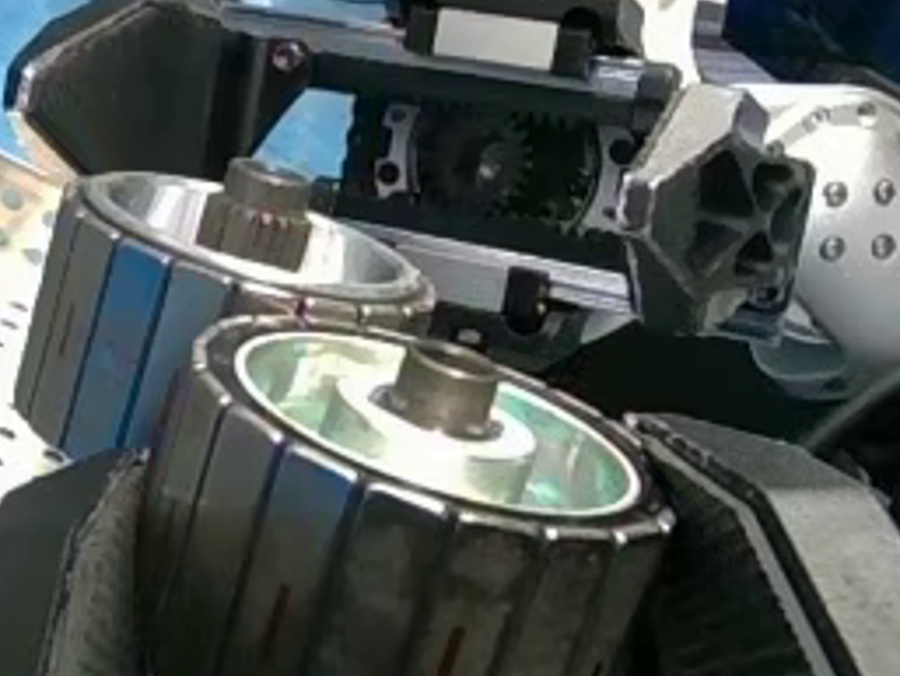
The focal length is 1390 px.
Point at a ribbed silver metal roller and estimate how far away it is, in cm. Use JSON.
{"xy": [397, 562], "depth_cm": 8.0}
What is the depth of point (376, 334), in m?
0.109
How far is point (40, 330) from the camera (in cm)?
13.0
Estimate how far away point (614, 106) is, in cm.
20.5
